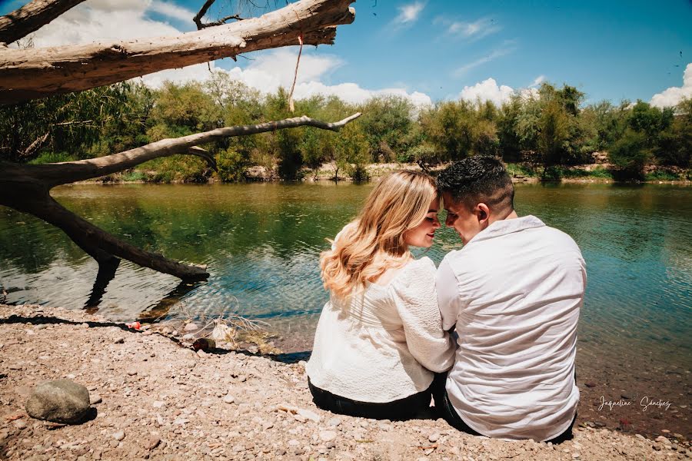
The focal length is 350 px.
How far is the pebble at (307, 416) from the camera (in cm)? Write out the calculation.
Endpoints: (296, 410), (321, 419)
True span ≈ 19.4 cm
Span in the image = √((321 − 296)² + (419 − 410)²) = 27 px
Distance from the camera = focal length × true span ÷ span in the image = 350 × 19.4 ÷ 27 = 251.5 cm
